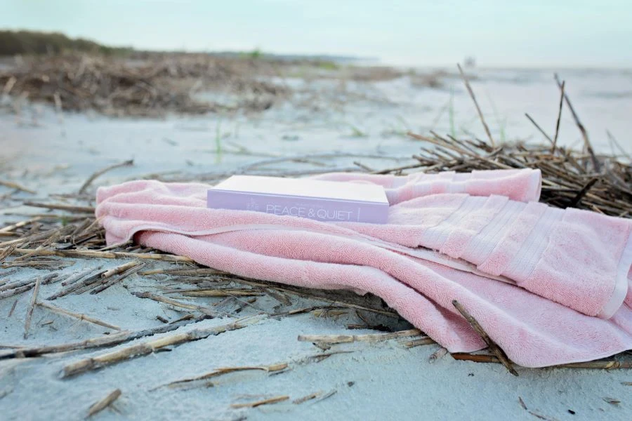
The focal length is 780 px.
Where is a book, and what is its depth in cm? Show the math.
Position in the image: (302, 198)
Edges: (209, 191), (387, 205)
Span in the image = √((387 − 209)² + (205 − 191)²) = 179 px
True span ≈ 25.7 cm
Depth = focal length × true span ÷ span in the image = 780 × 25.7 ÷ 179 = 112.0 cm
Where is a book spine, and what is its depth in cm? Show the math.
Position in the image: (300, 206)
Edges: (208, 198), (386, 215)
Span in the image = √((386 − 208)² + (215 − 198)²) = 179 px
True span ≈ 25.6 cm
Depth = focal length × true span ÷ span in the image = 780 × 25.6 ÷ 179 = 111.6 cm
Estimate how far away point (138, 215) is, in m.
1.144
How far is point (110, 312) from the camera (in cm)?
96.0
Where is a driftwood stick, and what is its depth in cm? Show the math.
Position in the image: (153, 346)
Edges: (63, 370), (264, 316)
Span in the image = √((264 − 63)² + (370 − 316)²) = 208 px
True span ≈ 23.4 cm
Depth = focal length × true span ÷ span in the image = 780 × 23.4 ÷ 208 = 87.8 cm
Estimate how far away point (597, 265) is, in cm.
104.4
